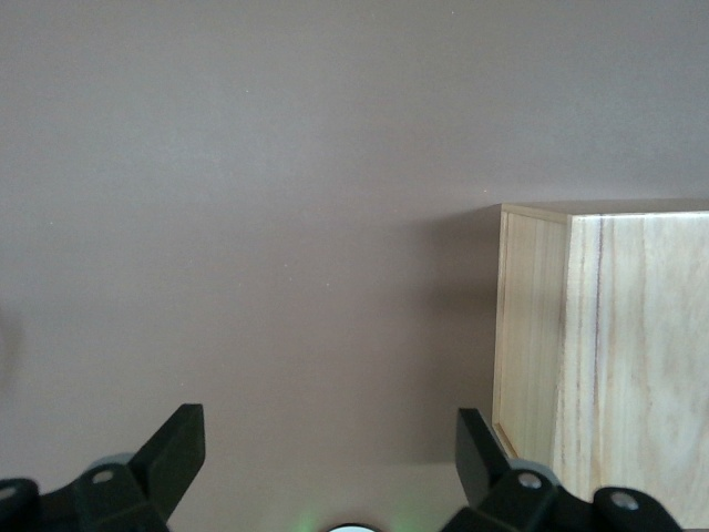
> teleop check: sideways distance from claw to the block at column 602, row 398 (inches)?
10 in right
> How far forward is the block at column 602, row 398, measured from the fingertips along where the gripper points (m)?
0.26 m
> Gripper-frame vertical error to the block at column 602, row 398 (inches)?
4 in down
